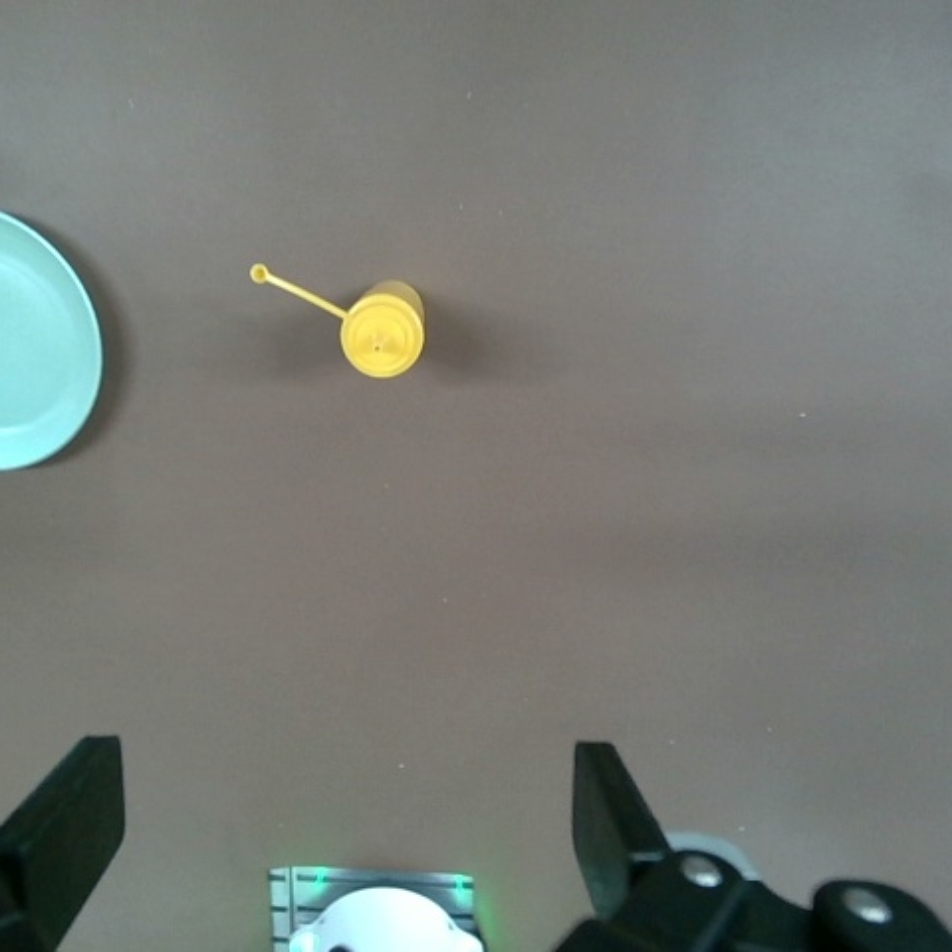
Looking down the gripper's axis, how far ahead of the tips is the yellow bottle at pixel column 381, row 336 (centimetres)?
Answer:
29.7 centimetres
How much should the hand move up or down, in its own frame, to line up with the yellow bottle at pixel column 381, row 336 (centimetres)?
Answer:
up 11.0 centimetres
